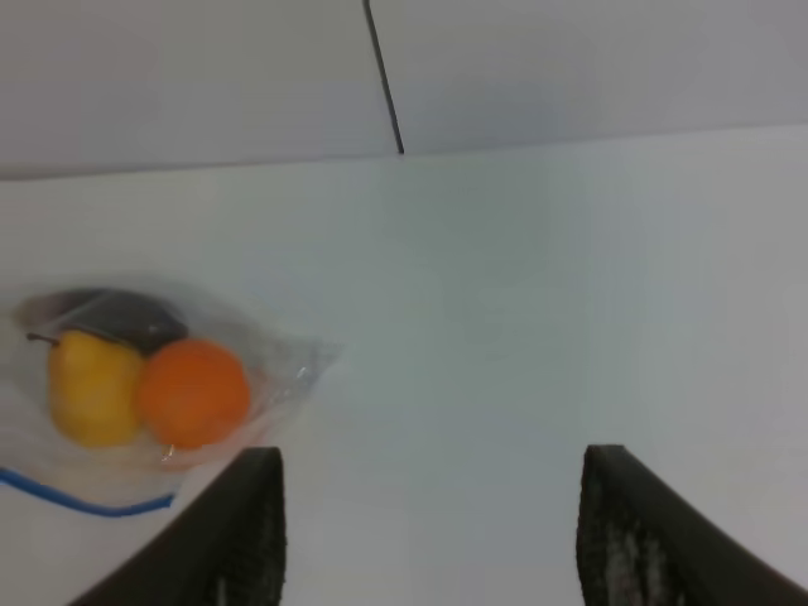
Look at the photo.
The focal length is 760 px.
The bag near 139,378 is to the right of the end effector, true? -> No.
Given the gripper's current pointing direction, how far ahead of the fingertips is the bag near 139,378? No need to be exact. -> 36 cm.
